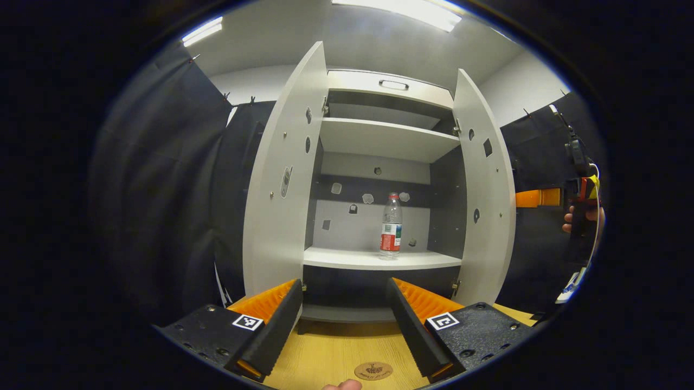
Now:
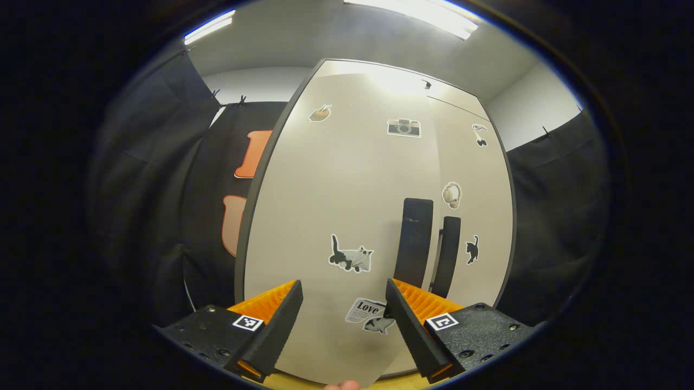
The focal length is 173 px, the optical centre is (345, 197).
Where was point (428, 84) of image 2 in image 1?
[407, 86]
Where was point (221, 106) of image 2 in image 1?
[233, 107]
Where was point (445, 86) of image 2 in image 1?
[423, 85]
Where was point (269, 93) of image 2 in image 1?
[274, 93]
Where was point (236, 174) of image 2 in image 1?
hidden
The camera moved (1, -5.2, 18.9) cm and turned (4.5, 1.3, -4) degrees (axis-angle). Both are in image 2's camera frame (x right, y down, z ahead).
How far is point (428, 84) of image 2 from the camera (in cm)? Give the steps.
Same point in image 1: (407, 86)
Lens distortion: too large to triangulate
Depth by eye ≈ 34.2 cm
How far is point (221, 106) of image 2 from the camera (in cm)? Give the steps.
Same point in image 1: (233, 107)
Lens distortion: too large to triangulate
Depth by eye ≈ 77.8 cm
